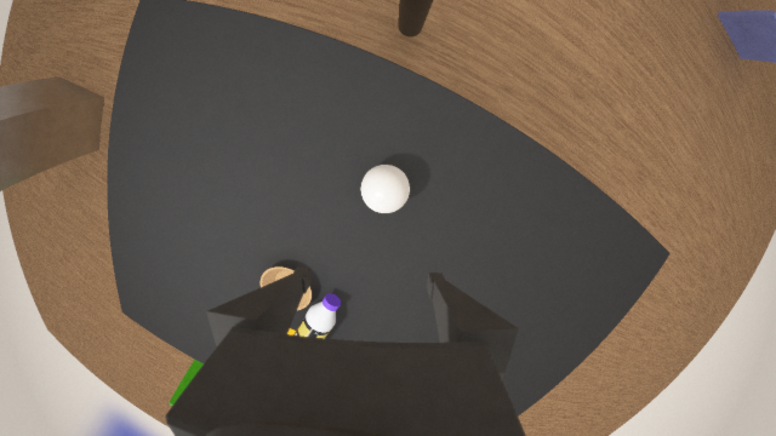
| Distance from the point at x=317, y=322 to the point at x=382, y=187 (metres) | 0.273 metres |
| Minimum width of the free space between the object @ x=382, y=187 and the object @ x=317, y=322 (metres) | 0.186 metres |
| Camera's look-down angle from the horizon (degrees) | 67 deg |
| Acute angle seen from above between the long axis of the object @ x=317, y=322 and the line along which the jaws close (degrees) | 60 deg |
